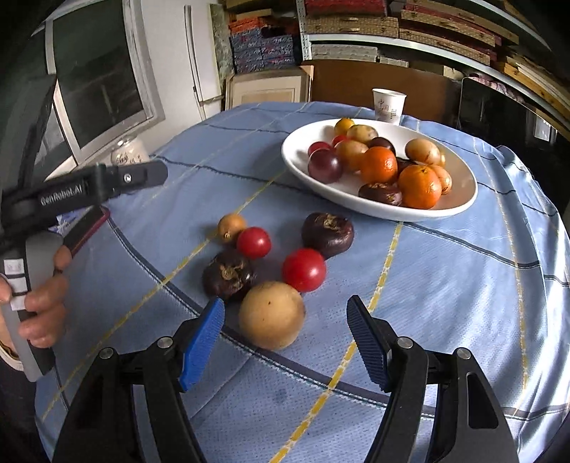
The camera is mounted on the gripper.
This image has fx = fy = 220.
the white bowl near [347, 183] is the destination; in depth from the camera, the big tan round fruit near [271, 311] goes farther
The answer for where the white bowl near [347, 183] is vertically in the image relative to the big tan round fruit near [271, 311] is up.
